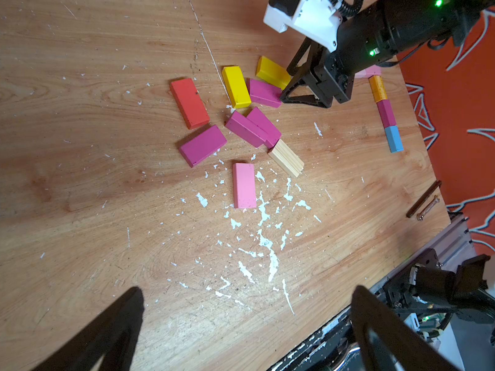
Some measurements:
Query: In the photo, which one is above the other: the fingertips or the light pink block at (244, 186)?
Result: The light pink block at (244, 186).
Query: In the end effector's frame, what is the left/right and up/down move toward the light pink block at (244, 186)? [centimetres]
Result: Left: 0.3 cm; down: 5.2 cm.
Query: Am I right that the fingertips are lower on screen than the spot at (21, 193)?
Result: Yes.
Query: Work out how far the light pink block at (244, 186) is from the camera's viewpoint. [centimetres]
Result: 29.3 cm.
